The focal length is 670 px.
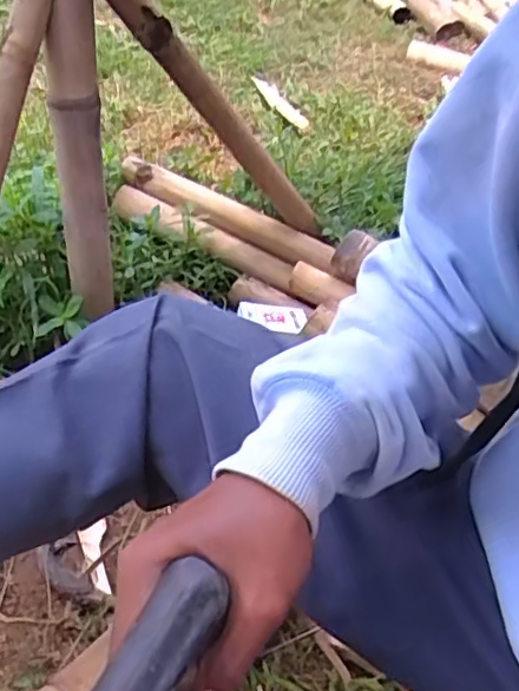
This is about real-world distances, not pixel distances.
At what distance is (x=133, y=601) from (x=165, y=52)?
0.64 m

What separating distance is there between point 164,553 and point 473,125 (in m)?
0.27

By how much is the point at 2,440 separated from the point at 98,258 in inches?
17.16

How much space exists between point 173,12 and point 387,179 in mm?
879

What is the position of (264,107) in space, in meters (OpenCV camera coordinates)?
(0.010, -0.512, 1.453)

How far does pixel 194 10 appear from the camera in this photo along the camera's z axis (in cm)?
179.7

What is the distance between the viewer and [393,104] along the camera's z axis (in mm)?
1557

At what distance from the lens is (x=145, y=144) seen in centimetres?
127.0

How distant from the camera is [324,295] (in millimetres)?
956

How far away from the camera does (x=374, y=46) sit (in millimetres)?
1831

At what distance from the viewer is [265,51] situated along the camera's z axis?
169.0 cm

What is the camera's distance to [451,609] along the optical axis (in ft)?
1.36

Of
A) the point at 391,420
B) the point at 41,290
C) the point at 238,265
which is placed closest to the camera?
the point at 391,420

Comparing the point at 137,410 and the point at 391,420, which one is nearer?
the point at 391,420

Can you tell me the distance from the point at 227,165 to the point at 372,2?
1.10 metres

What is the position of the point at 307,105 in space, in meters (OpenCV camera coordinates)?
(0.102, -0.518, 1.462)

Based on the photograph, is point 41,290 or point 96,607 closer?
point 96,607

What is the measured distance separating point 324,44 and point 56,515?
1.64 metres

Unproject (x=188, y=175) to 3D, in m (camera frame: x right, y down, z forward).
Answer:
(-0.123, -0.291, 1.144)

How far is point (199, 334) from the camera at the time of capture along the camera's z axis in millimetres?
492

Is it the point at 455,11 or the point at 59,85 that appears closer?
the point at 59,85

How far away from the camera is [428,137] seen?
1.222 ft

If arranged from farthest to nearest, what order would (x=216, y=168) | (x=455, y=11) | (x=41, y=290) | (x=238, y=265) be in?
(x=455, y=11), (x=216, y=168), (x=238, y=265), (x=41, y=290)
